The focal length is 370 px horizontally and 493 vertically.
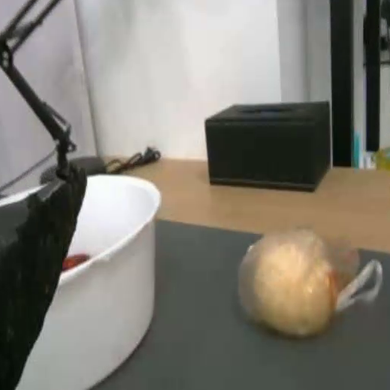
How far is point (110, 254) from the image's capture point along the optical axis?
27.8cm

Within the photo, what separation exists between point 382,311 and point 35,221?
0.334 meters

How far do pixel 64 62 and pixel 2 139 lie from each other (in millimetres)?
362

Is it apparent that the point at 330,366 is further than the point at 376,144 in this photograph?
No

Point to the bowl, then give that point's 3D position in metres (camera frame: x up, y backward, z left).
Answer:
(102, 300), at (-0.061, -0.287, 0.071)

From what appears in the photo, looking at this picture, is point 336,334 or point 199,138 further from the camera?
point 199,138

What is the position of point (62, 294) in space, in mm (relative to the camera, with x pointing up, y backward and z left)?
(-54, -266, 94)

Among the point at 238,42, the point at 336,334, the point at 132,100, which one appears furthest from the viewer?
the point at 132,100

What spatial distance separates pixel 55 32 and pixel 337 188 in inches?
29.36

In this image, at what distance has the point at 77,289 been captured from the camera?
0.887 feet

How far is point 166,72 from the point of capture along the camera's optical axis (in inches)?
33.27

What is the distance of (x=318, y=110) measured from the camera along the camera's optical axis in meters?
0.613

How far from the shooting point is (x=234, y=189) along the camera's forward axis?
66.4cm

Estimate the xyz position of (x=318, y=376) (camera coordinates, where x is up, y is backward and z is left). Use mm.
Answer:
(-109, -292, -99)

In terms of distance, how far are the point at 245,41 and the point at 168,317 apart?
49.0 cm

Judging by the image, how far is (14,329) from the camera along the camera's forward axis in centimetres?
8.5

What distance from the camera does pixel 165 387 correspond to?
0.314 metres

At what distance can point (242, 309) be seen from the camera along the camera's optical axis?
0.379m
